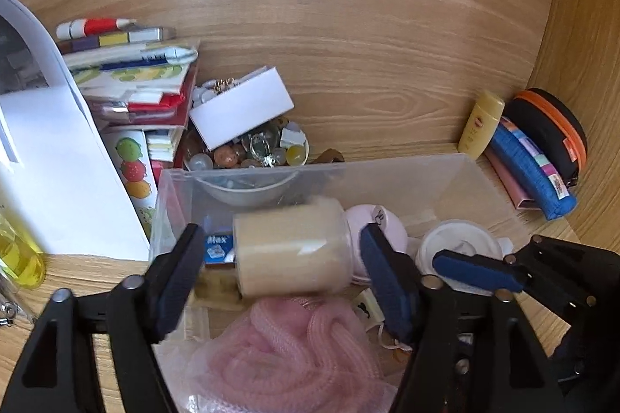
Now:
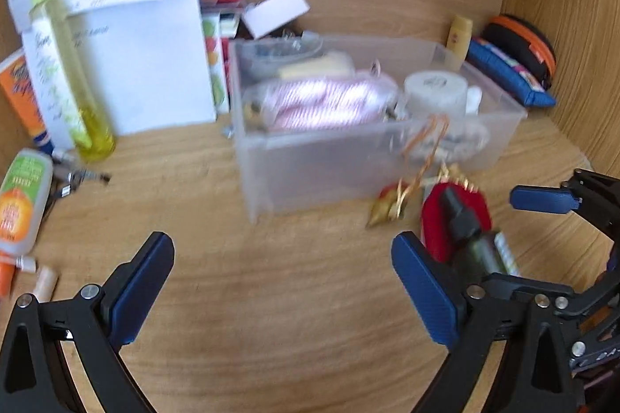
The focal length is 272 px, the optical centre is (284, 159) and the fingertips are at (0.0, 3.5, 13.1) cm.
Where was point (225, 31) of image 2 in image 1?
[157, 152]
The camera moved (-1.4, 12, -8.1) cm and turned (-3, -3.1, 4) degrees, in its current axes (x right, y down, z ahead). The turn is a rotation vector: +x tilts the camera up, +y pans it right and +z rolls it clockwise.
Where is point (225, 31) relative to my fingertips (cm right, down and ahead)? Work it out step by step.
Same point in image 1: (157, 152)
Lens distortion: too large to triangulate
Depth ≈ 24.4 cm
Right of the camera ≈ -5.8 cm
Down from the camera ≈ -12.7 cm
From the fingertips = (right, down, depth) - fingertips = (-5.8, -12.7, 24.4) - (0.0, 3.5, 13.1) = (-5.8, -16.2, 11.3) cm
Between the fingers? no
